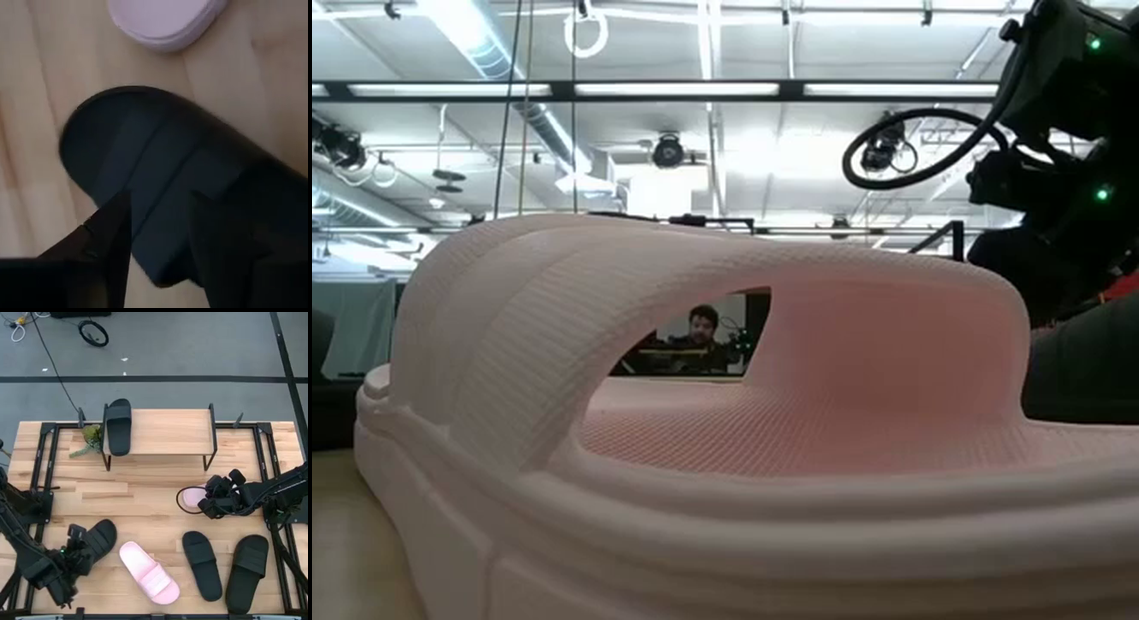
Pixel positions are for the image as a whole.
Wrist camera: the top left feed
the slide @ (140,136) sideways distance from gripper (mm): left by 6
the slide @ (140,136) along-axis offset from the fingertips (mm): 86
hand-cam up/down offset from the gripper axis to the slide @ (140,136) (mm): up by 4
